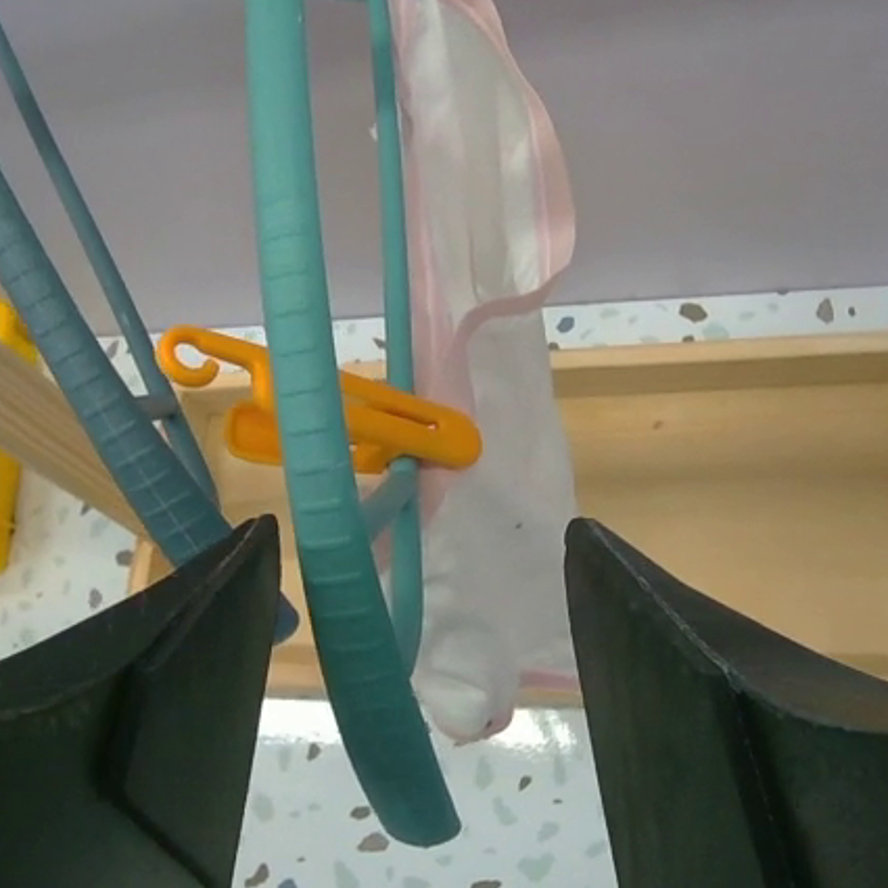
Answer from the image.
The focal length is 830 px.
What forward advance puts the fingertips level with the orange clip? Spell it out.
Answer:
three centimetres
